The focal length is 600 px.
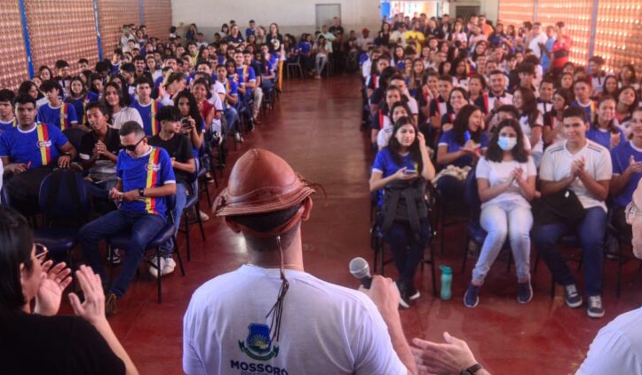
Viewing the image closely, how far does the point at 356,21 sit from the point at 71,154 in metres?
18.5

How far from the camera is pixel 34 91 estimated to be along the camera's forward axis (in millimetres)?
7683

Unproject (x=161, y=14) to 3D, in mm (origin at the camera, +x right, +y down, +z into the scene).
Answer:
(-5482, -5935, 20968)

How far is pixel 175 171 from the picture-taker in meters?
5.64

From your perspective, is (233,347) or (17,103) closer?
(233,347)

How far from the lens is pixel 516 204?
459 centimetres

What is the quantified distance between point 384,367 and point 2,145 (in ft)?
17.6

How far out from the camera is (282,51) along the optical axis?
17.3 meters

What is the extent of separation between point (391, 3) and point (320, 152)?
14.9 m

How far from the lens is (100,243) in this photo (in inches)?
236

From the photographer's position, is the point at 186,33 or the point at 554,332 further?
the point at 186,33

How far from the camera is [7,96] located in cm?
657

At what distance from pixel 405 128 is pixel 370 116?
5.15 metres

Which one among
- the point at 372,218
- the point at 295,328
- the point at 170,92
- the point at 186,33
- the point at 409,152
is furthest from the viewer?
the point at 186,33

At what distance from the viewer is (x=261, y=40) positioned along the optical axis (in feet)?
63.2

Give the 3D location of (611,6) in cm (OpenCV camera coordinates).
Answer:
(514, -320, 1043)

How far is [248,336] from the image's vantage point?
146cm

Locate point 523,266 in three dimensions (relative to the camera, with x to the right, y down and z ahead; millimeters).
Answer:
(1566, 607, 4524)

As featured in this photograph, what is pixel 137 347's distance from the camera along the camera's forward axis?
13.5ft

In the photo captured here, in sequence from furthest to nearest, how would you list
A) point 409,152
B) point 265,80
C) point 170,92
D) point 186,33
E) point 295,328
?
point 186,33 → point 265,80 → point 170,92 → point 409,152 → point 295,328

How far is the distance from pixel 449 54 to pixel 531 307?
293 inches

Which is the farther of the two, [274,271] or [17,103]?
[17,103]

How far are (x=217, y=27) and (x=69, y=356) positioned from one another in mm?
22369
